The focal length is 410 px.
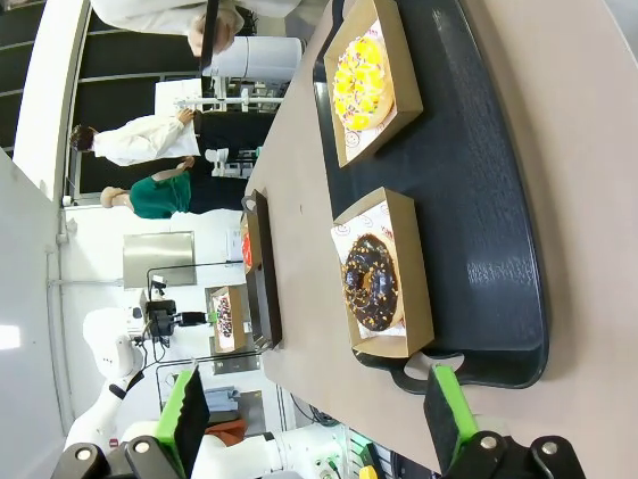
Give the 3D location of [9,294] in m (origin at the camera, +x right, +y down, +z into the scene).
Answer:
(-2.417, 0.394, 2.573)

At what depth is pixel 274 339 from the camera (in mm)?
908

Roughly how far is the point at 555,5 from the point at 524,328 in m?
0.20

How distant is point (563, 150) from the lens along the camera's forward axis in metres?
0.21

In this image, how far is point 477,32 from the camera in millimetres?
261

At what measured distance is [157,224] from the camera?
13.643 ft

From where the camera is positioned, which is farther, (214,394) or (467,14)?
(214,394)

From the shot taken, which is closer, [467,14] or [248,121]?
[467,14]

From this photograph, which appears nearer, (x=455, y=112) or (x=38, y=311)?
(x=455, y=112)

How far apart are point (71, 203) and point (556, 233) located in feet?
15.35

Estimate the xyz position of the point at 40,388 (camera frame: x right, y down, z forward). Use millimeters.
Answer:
(-2434, 1270, 2860)

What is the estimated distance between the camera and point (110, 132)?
7.503ft

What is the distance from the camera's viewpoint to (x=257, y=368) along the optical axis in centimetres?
416.8

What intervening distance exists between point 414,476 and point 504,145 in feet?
2.00

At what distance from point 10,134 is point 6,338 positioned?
7.646 feet

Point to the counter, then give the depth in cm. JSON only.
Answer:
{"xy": [612, 150], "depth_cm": 17.5}

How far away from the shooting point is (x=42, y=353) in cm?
307.1

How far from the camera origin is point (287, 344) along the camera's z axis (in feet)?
2.83
